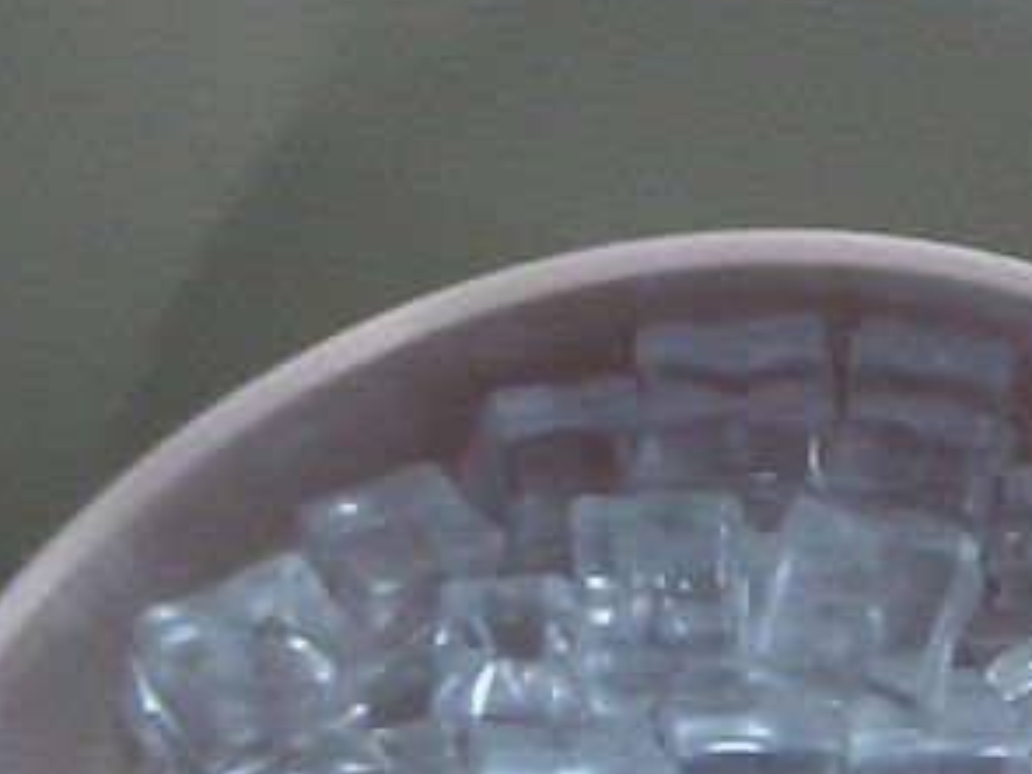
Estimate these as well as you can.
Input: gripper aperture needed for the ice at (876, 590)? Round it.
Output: 1 inch
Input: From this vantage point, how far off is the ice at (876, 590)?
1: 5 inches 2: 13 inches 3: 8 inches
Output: 3: 8 inches
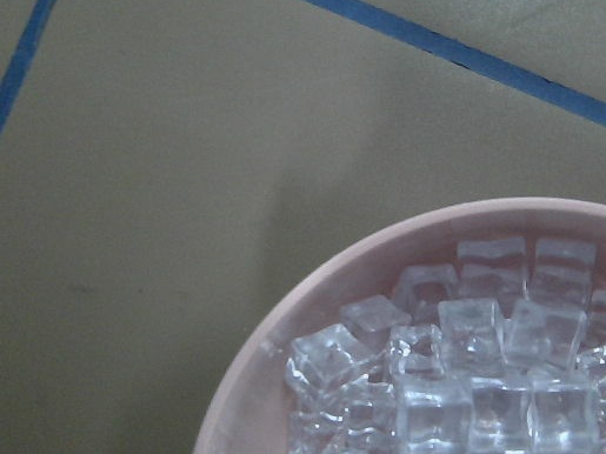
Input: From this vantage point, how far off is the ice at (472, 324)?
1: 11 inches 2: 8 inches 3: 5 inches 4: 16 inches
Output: 2: 8 inches
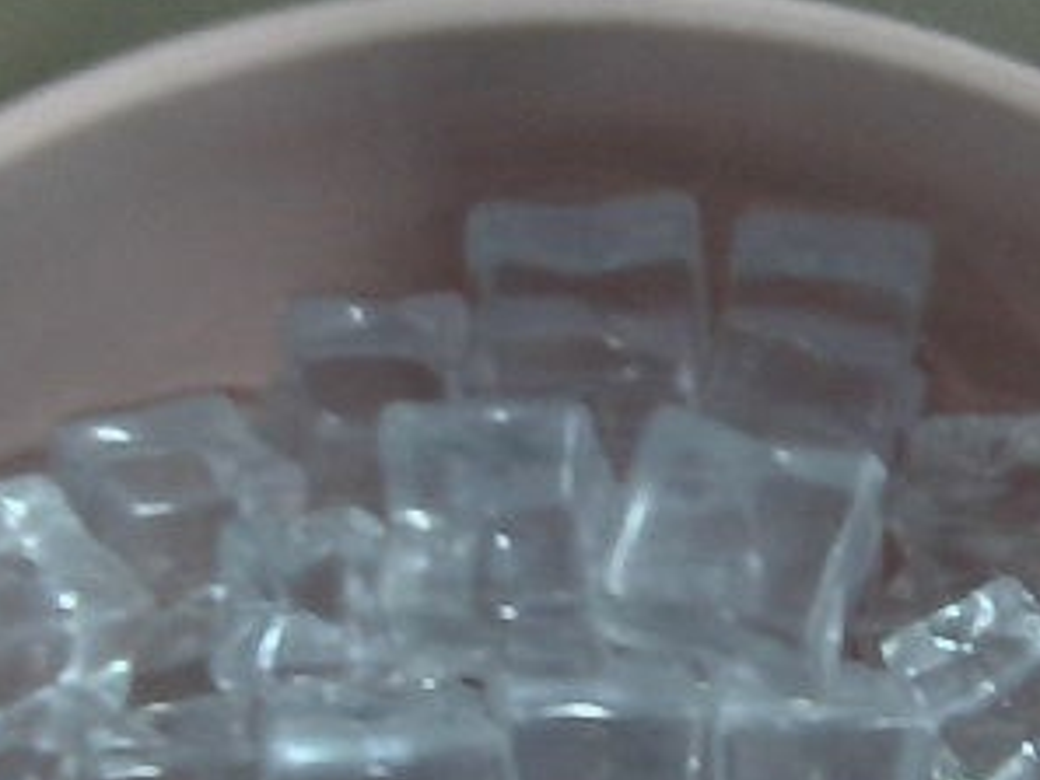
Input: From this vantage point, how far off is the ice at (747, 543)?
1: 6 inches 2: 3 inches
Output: 1: 6 inches
